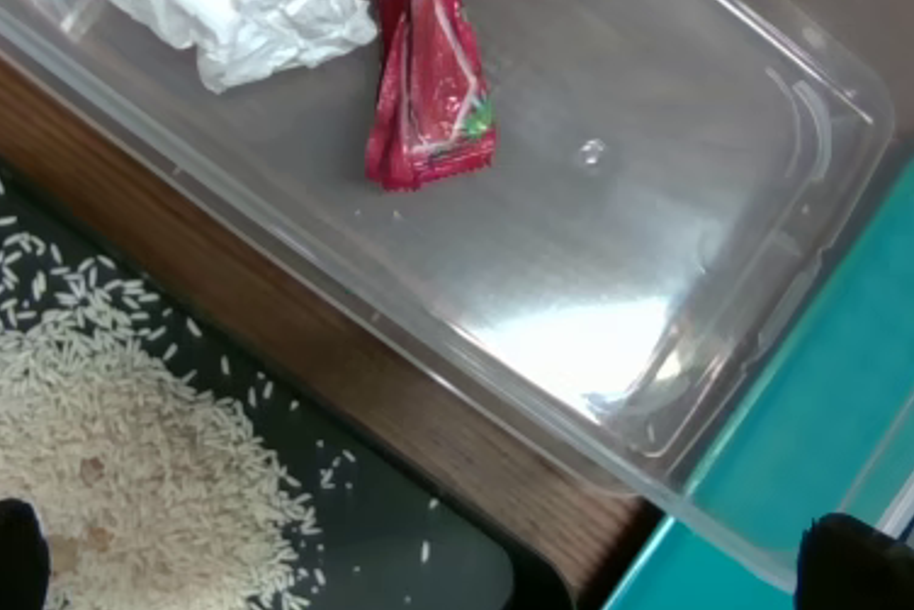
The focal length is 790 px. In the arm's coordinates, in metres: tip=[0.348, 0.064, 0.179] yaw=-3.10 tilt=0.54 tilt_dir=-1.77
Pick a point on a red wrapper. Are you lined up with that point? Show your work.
Red wrapper: pixel (436, 132)
Going straight down, the gripper lands at: (350, 398)
Error right in the image ≈ 0.026 m
Error up in the image ≈ 0.089 m
Image right, in the arm's axes = (cos(yaw), sin(yaw)) = (cos(-3.10), sin(-3.10)) = (-0.999, -0.042)
Image up, in the arm's axes = (-sin(yaw), cos(yaw)) = (0.042, -0.999)
Move = error right · image right + error up · image up = 0.026 · (-0.999, -0.042) + 0.089 · (0.042, -0.999) = (-0.022, -0.090) m
Goal = tip + move = (0.348, 0.064) + (-0.022, -0.090) = (0.326, -0.026) m
Distance to move = √((-0.022)² + (-0.090)²) = 0.093 m
Lined up (within 0.02 m)? 0.093 ≥ 0.02, so no
